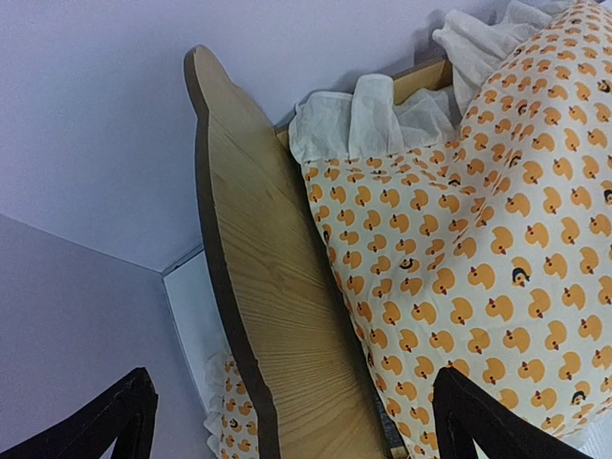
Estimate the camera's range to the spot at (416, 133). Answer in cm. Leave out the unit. 29.8
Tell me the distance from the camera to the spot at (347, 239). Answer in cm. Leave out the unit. 26.4
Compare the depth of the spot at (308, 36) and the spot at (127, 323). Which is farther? spot at (127, 323)
